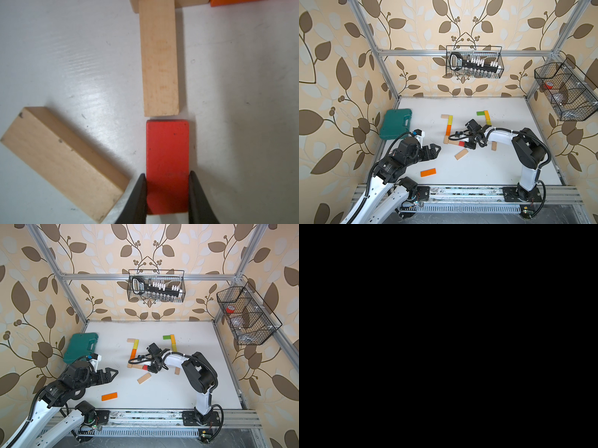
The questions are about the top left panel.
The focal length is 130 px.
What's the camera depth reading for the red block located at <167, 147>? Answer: Approximately 3.4 inches.
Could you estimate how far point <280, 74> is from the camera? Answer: About 3.6 inches from the camera.
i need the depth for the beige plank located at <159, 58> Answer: That's 3.4 inches.
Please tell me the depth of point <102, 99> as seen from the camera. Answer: 4.0 inches, roughly.
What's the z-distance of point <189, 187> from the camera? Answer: It's 3.2 inches away.
